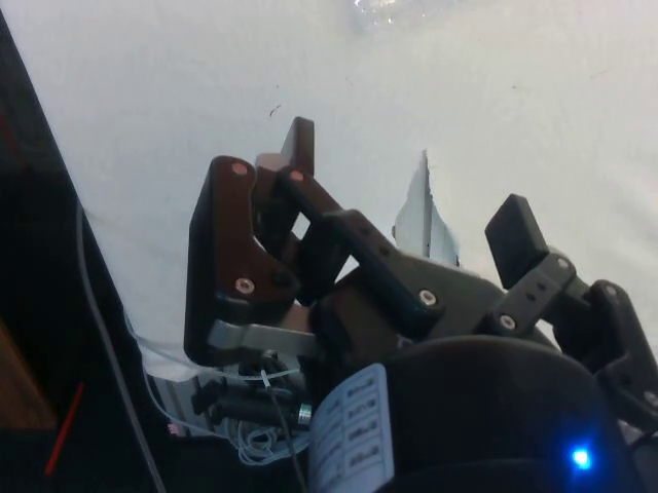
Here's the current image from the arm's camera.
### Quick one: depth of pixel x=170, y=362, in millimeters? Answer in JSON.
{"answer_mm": 862}

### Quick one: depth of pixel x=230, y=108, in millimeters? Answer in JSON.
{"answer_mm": 606}

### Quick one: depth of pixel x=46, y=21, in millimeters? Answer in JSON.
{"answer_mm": 558}

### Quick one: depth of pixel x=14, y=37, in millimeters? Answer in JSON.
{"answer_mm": 568}

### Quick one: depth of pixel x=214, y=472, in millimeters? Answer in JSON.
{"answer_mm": 978}

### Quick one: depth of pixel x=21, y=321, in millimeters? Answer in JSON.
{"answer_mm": 1231}

